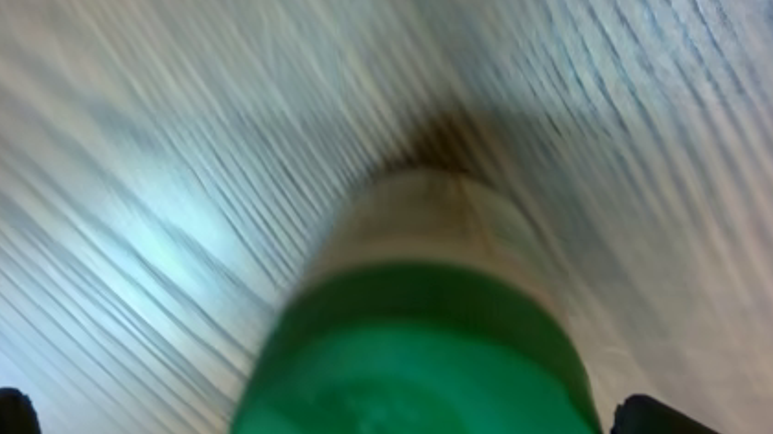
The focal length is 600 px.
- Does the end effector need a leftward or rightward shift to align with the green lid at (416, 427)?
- right
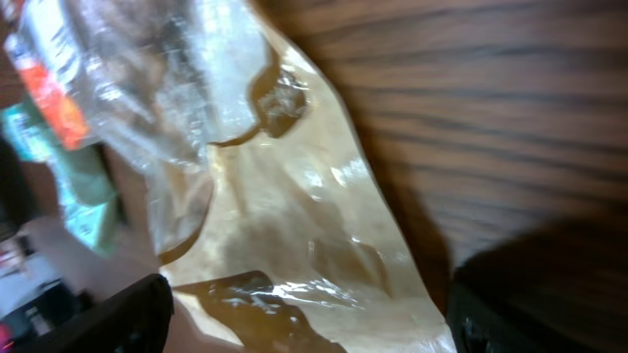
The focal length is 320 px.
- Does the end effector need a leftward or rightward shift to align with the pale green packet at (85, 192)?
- left
